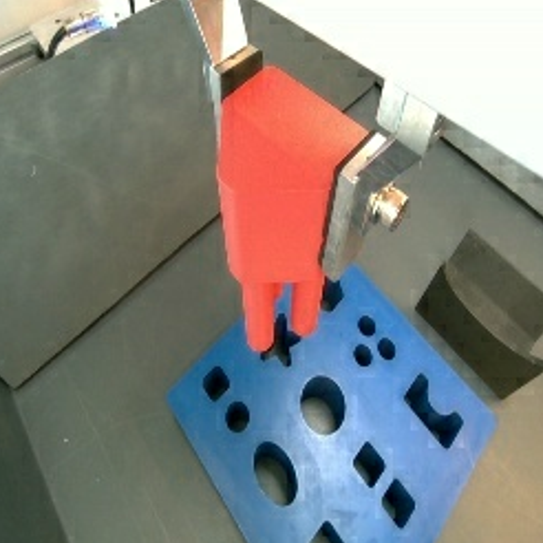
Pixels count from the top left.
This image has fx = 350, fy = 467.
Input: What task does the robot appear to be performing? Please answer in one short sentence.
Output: The robot appears to be inserting a pronged piece into a board with shaped holes.
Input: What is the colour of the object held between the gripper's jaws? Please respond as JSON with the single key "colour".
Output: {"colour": "red"}
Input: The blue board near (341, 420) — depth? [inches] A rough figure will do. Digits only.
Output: 14
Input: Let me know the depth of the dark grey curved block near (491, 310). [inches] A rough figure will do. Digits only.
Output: 17
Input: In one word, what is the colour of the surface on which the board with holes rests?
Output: Grey
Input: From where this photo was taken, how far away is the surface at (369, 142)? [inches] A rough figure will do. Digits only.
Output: 5
